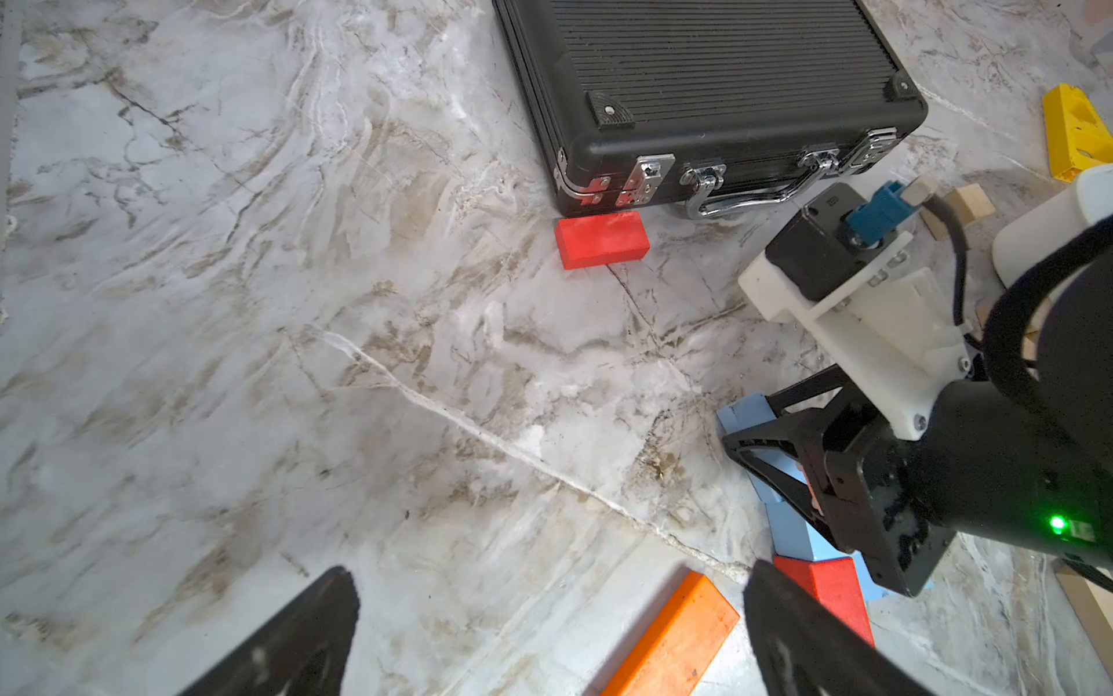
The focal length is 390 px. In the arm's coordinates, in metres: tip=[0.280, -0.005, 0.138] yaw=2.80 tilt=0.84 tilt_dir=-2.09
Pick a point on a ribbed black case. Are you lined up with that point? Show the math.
Ribbed black case: at (724, 85)
Going straight down, the gripper lands at: (505, 546)
Offset right in the picture ≈ 0.131 m
Offset up in the picture ≈ 0.268 m
Picture right, in the arm's axes = (cos(yaw), sin(yaw)) = (cos(2.80), sin(2.80)) = (-0.942, 0.335)
Picture up, in the arm's axes = (-sin(yaw), cos(yaw)) = (-0.335, -0.942)
Move = offset right * picture right + offset up * picture up = 0.131 * (-0.942, 0.335) + 0.268 * (-0.335, -0.942) = (-0.213, -0.209) m
Target = tip + move = (0.280, -0.005) + (-0.213, -0.209) = (0.067, -0.214) m
Distance to move = sqrt((-0.213)^2 + (-0.209)^2) = 0.298 m
Lined up (within 0.02 m)? 0.298 >= 0.02, so no
